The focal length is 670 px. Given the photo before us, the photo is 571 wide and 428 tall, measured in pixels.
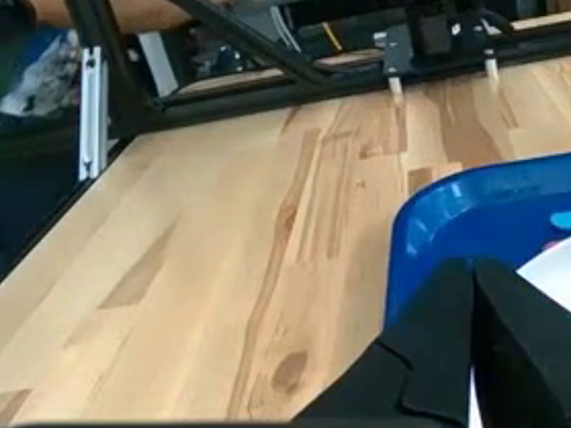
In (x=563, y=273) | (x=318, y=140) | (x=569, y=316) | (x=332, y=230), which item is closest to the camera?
(x=569, y=316)

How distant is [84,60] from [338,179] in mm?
344

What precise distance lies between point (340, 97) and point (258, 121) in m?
0.093

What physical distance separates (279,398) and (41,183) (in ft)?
1.892

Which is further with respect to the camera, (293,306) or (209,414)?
(293,306)

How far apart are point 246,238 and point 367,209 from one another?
91 mm

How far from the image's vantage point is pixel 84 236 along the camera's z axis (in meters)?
0.583

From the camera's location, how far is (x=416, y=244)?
1.357 feet

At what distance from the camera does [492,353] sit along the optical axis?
8.2cm

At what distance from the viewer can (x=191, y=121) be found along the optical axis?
0.777 m

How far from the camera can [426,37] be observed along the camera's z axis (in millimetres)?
698

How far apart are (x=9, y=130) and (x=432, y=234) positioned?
61.1 centimetres

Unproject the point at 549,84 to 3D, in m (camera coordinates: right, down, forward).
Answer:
(0.257, -0.126, 0.614)

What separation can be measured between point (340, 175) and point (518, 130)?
15.7cm

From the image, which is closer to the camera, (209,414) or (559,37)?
(209,414)

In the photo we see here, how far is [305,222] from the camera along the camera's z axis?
50.7cm

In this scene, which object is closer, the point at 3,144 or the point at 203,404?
the point at 203,404

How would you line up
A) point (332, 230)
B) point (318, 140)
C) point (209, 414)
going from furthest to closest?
point (318, 140) → point (332, 230) → point (209, 414)

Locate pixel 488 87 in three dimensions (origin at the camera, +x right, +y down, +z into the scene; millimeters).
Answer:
(205, -129, 650)

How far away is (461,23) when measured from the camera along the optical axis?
0.713 metres

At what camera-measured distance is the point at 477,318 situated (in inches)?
3.28

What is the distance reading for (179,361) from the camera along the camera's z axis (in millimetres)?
402

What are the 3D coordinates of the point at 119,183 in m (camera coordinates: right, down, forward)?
(-0.153, -0.030, 0.673)
